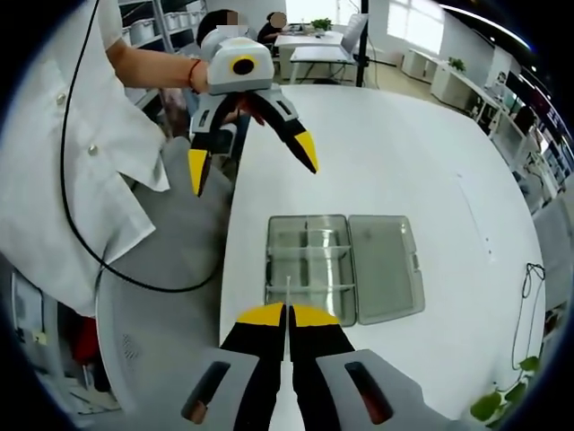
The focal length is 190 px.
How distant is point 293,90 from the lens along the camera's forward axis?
1.895ft

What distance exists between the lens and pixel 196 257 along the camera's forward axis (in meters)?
0.259

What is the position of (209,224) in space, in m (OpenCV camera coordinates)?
(-0.131, 0.008, 0.300)

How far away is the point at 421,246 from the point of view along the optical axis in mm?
282

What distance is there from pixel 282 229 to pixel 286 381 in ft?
0.780

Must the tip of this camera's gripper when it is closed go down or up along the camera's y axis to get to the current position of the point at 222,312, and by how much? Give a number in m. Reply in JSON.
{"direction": "down", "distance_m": 0.080}

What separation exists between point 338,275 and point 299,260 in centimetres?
6.5

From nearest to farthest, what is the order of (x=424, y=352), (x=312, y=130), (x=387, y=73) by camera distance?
(x=424, y=352) < (x=312, y=130) < (x=387, y=73)

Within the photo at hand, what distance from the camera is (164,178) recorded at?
0.226 m

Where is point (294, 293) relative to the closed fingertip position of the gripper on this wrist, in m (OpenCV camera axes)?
(0.006, 0.046, 0.139)

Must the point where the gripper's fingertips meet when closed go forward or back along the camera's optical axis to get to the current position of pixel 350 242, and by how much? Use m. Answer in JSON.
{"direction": "forward", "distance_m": 0.131}

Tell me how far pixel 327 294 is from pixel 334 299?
1.4 cm

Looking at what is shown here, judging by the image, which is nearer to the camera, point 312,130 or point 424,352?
point 424,352

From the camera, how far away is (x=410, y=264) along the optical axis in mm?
247

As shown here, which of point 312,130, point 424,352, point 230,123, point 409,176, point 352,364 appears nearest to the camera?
point 352,364

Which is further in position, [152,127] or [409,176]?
[409,176]

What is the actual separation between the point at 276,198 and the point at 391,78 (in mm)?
3975

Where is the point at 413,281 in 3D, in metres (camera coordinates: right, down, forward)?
(0.193, 0.094, 0.233)

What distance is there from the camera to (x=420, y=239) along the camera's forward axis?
28.8cm

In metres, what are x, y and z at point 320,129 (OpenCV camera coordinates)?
(0.084, -0.231, 0.444)

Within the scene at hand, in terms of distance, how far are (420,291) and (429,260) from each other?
8.0 cm

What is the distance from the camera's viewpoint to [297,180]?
0.364 meters

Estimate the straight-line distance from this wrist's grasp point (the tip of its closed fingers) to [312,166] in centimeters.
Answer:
14.5

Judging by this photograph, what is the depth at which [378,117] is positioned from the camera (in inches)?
18.74

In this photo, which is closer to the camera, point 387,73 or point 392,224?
point 392,224

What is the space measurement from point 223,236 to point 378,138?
17.14 inches

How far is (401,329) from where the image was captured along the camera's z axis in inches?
8.64
